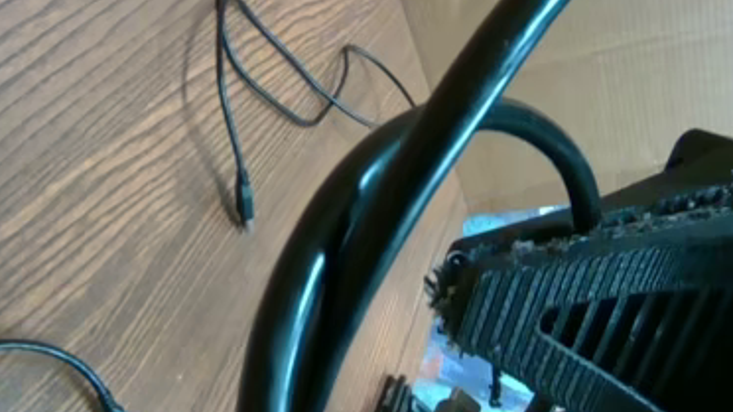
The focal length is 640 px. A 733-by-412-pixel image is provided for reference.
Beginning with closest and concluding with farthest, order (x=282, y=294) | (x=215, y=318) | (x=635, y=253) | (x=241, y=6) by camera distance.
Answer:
(x=282, y=294) → (x=635, y=253) → (x=215, y=318) → (x=241, y=6)

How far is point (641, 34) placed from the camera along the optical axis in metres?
0.795

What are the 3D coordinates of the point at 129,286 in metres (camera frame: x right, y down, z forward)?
(-0.139, 0.047, 0.365)

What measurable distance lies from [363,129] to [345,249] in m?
0.615

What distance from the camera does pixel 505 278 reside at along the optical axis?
10.8 centimetres

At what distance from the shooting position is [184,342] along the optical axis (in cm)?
39.9

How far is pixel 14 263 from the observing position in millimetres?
302

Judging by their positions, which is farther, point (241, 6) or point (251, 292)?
point (241, 6)

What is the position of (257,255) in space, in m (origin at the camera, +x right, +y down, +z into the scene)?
(-0.084, 0.038, 0.485)

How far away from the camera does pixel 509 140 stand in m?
0.915

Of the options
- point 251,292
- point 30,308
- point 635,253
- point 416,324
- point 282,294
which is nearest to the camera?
point 282,294

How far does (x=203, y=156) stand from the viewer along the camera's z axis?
0.445 meters

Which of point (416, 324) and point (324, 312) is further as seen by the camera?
point (416, 324)

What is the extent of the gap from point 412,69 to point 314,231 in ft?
2.618

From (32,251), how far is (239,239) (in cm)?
17.2

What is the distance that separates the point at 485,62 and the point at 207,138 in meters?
0.392

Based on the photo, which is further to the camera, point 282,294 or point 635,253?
point 635,253

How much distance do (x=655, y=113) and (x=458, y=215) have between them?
0.943 ft

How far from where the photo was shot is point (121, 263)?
36.2 cm

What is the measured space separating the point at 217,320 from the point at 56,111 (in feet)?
0.557

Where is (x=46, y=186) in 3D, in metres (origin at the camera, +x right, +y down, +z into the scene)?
(-0.166, -0.010, 0.326)

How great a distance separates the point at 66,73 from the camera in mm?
349

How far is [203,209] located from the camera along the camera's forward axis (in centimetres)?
43.5
